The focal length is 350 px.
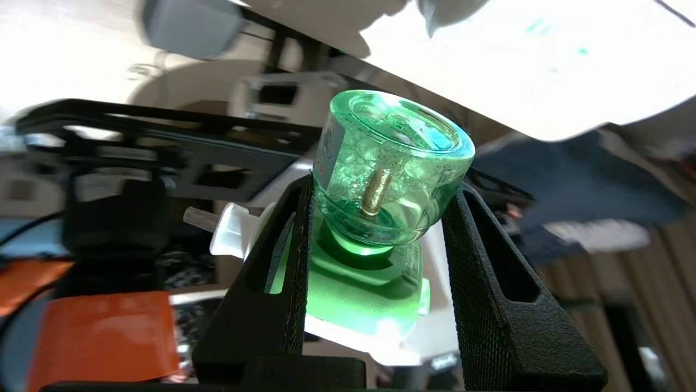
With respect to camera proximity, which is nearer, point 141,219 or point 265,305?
point 265,305

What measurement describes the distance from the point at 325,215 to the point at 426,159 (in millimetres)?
41

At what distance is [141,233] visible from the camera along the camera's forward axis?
12.42 inches

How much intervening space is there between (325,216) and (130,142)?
288mm

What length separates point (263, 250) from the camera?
0.323 ft

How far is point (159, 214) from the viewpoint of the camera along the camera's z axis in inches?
13.17

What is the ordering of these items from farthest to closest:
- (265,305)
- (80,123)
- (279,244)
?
(80,123) > (279,244) > (265,305)

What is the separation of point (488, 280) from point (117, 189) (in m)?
0.344

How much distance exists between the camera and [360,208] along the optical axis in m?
0.112

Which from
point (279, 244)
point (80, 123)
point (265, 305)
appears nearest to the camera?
point (265, 305)

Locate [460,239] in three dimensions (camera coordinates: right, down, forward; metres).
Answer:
(0.034, 0.011, 0.109)

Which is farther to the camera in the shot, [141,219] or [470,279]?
[141,219]

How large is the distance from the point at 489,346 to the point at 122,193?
1.129 ft

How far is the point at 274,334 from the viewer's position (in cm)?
7.6

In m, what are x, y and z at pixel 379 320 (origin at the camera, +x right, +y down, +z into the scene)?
(0.011, 0.041, 0.124)

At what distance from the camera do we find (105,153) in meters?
0.324

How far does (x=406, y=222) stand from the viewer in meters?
0.114

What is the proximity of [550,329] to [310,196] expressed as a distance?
3.11 inches

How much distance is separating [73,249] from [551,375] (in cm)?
35.7

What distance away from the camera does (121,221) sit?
31.0 cm

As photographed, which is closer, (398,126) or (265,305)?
(265,305)

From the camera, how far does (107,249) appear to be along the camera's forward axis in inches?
12.04

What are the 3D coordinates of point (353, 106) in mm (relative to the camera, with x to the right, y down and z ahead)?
(1, -31, 114)
